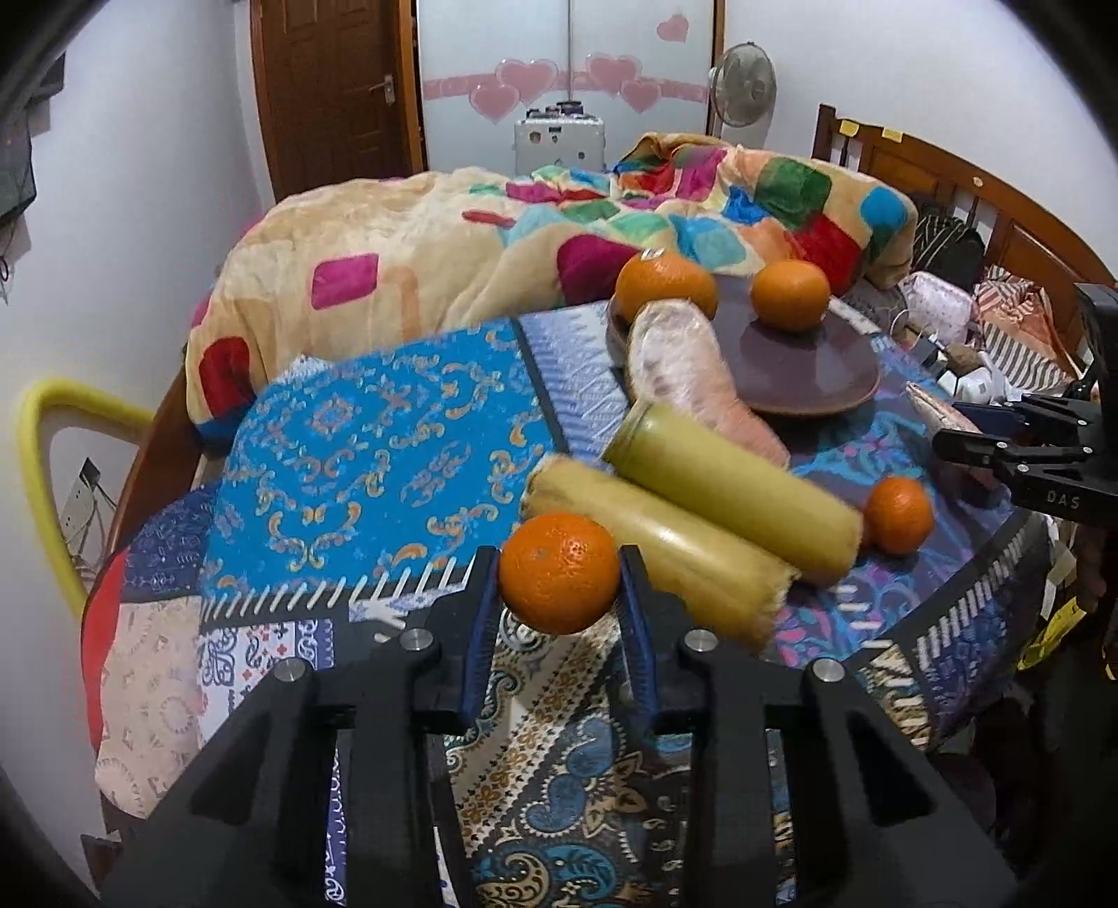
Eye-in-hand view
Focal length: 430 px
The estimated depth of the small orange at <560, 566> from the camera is 4.0 in.
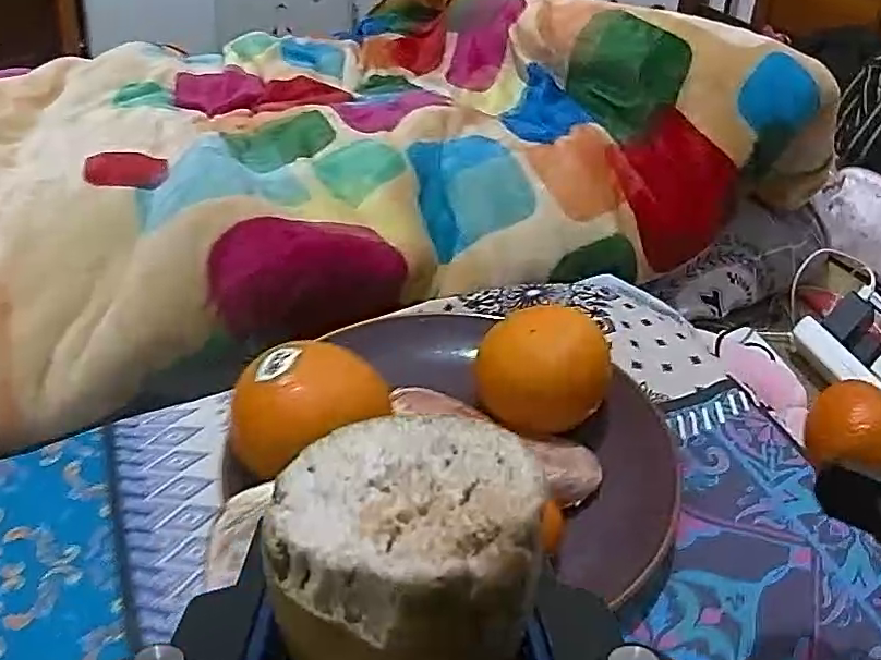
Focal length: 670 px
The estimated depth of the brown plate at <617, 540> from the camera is 10.0 in.
